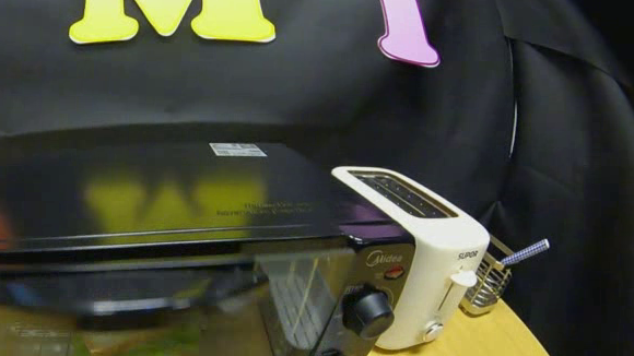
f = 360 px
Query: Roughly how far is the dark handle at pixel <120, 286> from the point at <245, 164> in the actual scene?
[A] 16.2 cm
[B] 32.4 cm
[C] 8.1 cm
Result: [A] 16.2 cm
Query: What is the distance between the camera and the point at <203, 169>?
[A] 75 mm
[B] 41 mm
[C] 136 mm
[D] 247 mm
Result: [D] 247 mm
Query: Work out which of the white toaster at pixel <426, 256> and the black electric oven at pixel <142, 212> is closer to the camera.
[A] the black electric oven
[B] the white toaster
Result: [A] the black electric oven
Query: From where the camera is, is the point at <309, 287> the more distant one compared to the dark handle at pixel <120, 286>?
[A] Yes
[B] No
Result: [A] Yes
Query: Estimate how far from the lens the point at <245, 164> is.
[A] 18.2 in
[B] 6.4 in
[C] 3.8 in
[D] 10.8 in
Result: [D] 10.8 in
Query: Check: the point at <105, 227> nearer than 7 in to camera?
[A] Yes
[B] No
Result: [A] Yes
